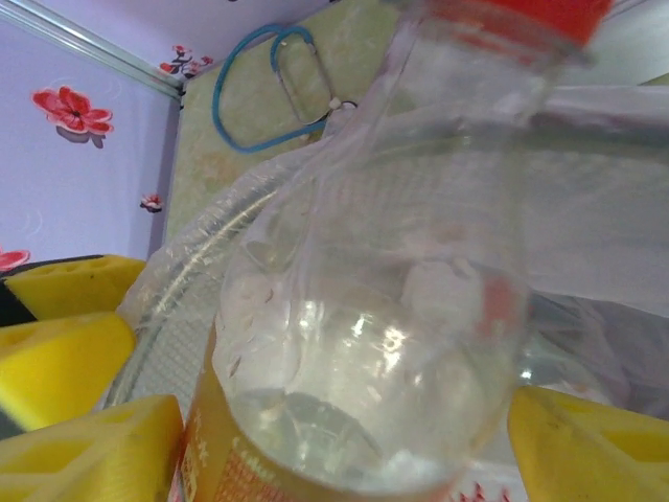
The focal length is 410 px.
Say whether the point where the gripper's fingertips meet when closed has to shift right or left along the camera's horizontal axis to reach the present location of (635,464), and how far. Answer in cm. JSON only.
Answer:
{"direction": "right", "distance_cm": 4.2}

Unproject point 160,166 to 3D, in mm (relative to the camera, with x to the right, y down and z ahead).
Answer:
(-343, -164, 785)

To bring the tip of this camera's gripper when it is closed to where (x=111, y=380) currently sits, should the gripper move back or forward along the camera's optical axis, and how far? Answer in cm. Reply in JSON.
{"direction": "forward", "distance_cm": 3.5}

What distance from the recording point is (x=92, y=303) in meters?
0.18

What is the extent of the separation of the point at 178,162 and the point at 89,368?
65.2cm

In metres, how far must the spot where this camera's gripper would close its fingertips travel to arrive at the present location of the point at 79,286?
0.14

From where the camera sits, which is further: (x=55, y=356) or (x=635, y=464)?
(x=55, y=356)

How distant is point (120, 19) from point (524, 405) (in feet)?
2.54

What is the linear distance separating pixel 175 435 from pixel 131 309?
58 millimetres

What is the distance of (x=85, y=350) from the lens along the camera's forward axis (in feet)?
0.40

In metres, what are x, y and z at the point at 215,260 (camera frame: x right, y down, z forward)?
(-0.038, 0.003, 0.126)

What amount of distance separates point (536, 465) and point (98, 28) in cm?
82.3

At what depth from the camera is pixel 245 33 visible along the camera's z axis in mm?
638

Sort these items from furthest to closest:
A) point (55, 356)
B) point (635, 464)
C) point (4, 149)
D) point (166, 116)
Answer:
point (166, 116)
point (4, 149)
point (55, 356)
point (635, 464)

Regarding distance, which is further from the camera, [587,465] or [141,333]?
[141,333]

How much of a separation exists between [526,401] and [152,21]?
0.75 metres

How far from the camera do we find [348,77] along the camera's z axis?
1.615 ft

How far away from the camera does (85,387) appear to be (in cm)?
12.2

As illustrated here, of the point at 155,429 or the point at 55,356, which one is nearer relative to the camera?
the point at 155,429

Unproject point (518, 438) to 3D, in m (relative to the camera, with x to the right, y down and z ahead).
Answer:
(0.040, 0.041, 0.089)

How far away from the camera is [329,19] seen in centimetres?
53.2

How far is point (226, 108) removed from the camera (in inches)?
25.46

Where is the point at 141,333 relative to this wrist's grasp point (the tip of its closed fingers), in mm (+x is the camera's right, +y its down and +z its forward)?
(-67, -9, 43)

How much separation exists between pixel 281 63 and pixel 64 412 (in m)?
0.56

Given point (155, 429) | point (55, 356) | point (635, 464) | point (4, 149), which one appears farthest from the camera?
point (4, 149)

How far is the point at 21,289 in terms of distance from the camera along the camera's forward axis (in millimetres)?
173

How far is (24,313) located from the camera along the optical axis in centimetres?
17.5
